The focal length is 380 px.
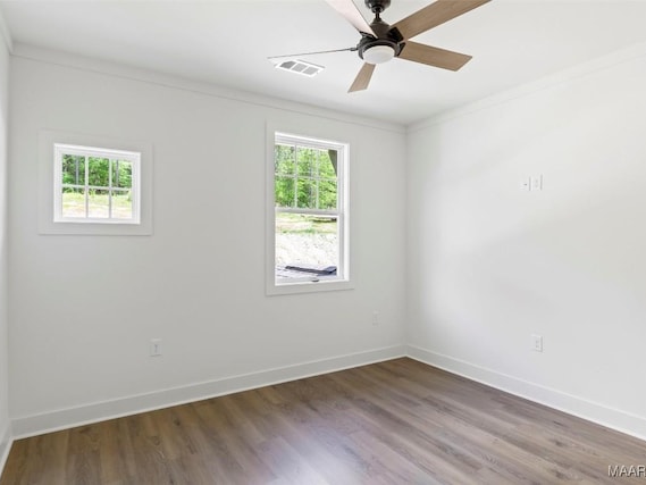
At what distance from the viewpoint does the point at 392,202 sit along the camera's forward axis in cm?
438

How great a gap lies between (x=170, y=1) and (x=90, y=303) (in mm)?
2066

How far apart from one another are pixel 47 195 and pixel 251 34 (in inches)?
69.5

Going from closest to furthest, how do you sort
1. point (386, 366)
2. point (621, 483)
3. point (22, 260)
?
point (621, 483), point (22, 260), point (386, 366)

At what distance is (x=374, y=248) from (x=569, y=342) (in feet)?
6.45

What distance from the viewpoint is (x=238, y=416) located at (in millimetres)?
2839

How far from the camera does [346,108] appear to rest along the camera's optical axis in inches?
151

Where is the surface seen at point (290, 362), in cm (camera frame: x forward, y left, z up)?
(363, 31, -114)

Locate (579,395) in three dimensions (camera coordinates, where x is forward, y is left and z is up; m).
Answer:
(2.89, -1.92, -1.15)

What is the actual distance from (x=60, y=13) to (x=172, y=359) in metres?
2.44

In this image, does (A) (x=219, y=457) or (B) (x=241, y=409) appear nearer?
(A) (x=219, y=457)

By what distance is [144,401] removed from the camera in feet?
9.56

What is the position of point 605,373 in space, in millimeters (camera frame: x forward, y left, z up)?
(2756, -2016, -932)

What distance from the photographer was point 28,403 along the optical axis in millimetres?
2539

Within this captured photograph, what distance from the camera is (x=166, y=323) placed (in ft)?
9.93

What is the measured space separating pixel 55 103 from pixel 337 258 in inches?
108

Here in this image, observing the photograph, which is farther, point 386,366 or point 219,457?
point 386,366

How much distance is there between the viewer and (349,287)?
4024 mm

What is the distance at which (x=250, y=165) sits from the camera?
11.2 feet

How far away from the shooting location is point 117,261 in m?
2.84

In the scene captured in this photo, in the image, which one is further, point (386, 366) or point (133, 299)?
point (386, 366)

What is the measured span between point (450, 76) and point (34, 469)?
3855 mm

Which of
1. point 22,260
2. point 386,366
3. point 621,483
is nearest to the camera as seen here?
point 621,483
